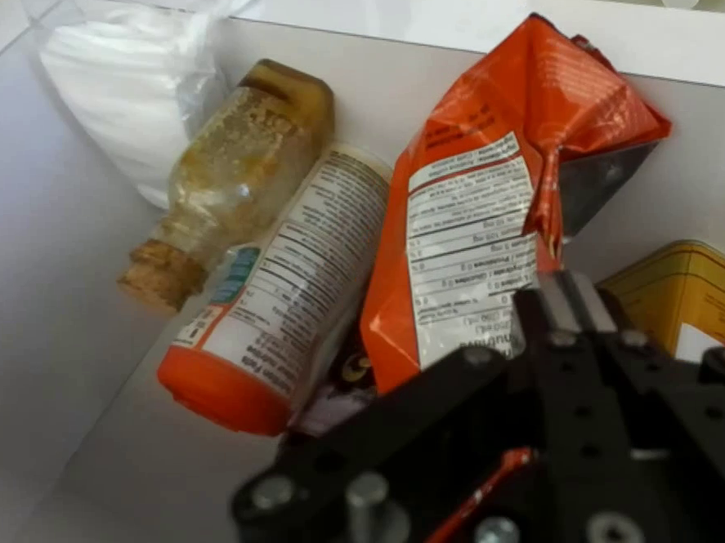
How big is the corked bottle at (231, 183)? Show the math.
Actual span ≈ 12.4 cm
Endpoints: (149, 304), (306, 74)
Span in pixels = √((306 − 149)² + (304 − 74)²) = 278 px
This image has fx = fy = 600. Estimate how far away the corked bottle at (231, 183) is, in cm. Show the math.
Depth = focal length × actual span ÷ span in pixels = 600 × 12.4 ÷ 278 = 26.8 cm
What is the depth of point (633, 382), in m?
0.115
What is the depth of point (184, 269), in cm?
24.1
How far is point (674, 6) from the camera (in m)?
0.494
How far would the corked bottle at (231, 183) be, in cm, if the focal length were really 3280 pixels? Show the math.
Depth = focal length × actual span ÷ span in pixels = 3280 × 12.4 ÷ 278 = 146.3 cm
